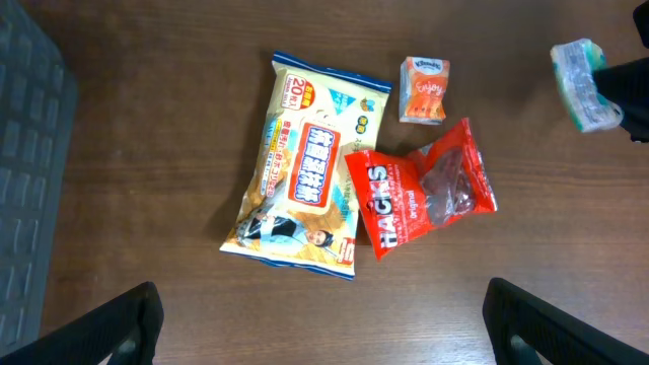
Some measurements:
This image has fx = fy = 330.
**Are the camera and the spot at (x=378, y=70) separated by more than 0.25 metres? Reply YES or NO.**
YES

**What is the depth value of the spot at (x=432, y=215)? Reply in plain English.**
Roughly 0.338 metres.

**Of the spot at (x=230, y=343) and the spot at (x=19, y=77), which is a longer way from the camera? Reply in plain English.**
That's the spot at (x=230, y=343).

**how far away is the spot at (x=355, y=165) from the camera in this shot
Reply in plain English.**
The depth is 0.343 metres.

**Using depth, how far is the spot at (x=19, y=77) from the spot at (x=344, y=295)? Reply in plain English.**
Around 0.343 metres, point to point.

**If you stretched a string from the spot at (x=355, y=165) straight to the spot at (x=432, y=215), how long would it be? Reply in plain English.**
0.094 metres or so.

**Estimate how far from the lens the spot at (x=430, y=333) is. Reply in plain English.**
Maybe 0.362 metres.

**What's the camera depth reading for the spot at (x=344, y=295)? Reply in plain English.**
0.356 metres from the camera.

